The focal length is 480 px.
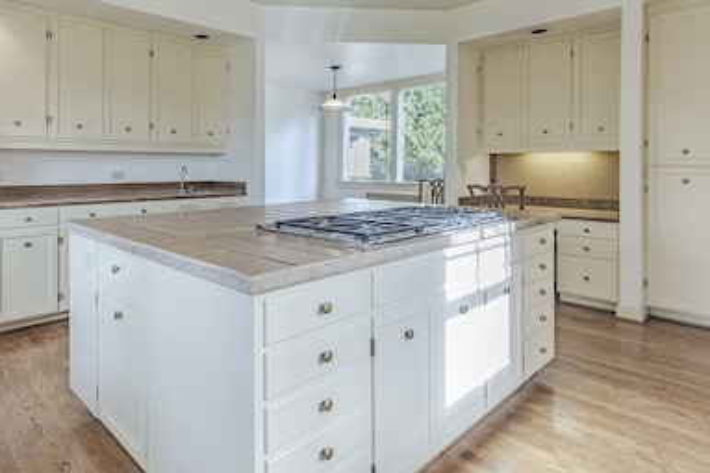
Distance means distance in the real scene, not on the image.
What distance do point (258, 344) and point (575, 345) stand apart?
9.04ft

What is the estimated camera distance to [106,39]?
358 cm

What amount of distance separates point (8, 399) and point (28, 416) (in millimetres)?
245

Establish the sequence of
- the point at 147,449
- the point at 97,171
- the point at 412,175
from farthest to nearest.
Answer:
1. the point at 412,175
2. the point at 97,171
3. the point at 147,449

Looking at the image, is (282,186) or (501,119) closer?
(501,119)

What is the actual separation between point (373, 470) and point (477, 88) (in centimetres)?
407

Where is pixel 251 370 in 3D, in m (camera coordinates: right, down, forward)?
(-0.27, 0.33, 1.24)

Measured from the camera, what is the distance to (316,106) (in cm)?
798

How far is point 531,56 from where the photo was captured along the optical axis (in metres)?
4.52

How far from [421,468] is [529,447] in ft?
1.82

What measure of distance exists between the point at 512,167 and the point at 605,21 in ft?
5.28

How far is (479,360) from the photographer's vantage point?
7.21 ft

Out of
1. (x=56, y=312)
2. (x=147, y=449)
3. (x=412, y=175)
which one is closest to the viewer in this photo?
(x=147, y=449)

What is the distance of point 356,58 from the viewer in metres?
5.38

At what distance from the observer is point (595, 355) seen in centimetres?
327

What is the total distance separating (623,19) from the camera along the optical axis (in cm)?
367

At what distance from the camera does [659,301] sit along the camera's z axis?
400 cm

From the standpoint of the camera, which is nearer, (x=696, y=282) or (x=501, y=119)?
(x=696, y=282)

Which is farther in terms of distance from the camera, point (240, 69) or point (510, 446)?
point (240, 69)

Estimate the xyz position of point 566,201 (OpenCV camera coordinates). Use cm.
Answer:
(198, -38, 487)

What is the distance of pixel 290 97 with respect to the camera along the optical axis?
24.7ft

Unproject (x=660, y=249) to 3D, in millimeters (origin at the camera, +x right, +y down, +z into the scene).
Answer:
(2254, 54, 3967)

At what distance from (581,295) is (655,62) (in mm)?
1907
